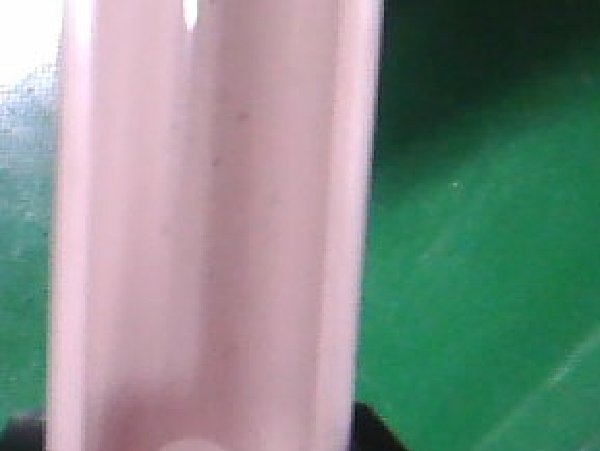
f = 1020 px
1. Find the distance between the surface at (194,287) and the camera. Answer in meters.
About 0.106 m
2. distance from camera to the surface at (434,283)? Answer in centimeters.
About 21.1 cm
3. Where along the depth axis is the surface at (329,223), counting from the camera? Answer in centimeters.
About 10.3 cm
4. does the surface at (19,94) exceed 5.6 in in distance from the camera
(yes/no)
Yes
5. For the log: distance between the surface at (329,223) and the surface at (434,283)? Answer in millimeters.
About 111 mm
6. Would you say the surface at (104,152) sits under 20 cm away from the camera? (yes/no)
Yes
